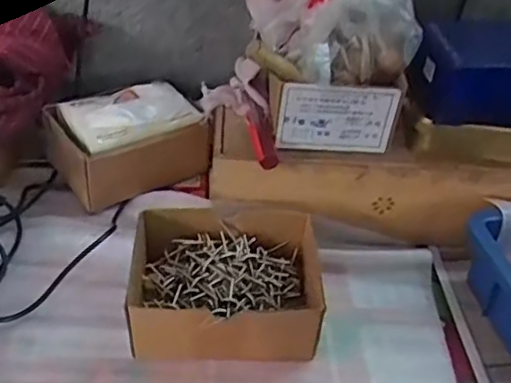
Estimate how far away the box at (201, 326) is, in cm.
54.8
